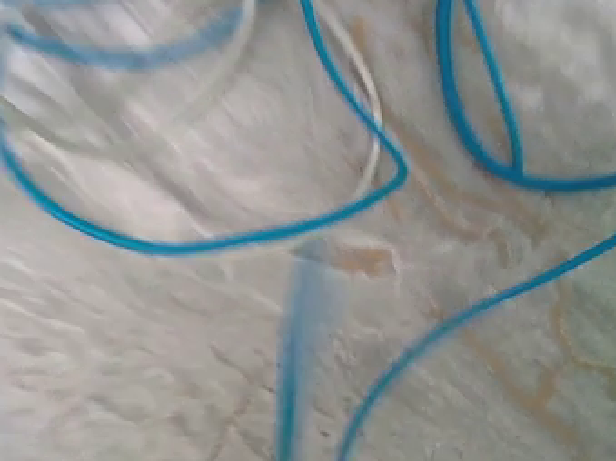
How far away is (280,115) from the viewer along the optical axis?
14.6 cm

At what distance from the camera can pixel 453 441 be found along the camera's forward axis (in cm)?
14.6

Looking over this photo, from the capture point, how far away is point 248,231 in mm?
142

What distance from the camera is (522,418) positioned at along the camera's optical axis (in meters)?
0.15

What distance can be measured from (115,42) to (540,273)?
0.10m

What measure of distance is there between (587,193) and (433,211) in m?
0.04

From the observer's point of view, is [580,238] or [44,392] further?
[580,238]

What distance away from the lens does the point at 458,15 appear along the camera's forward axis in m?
0.15

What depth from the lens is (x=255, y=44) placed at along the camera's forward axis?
14.6 cm

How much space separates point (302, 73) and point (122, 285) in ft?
0.18

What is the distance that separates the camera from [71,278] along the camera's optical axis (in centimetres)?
13.5

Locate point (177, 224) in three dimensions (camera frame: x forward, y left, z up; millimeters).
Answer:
(139, 26, 1)

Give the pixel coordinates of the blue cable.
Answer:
(178, 244)

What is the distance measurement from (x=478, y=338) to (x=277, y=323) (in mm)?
43

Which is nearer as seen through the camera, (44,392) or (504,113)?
(44,392)

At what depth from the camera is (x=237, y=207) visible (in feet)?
0.47

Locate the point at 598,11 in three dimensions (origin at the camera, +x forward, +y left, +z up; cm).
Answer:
(16.2, -6.6, 4.9)
